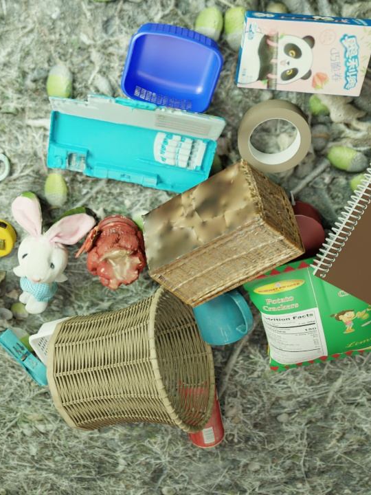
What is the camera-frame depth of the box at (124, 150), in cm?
84.0
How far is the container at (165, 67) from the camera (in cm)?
78.8
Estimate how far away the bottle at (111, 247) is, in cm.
93.0
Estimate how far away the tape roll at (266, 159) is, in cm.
83.9
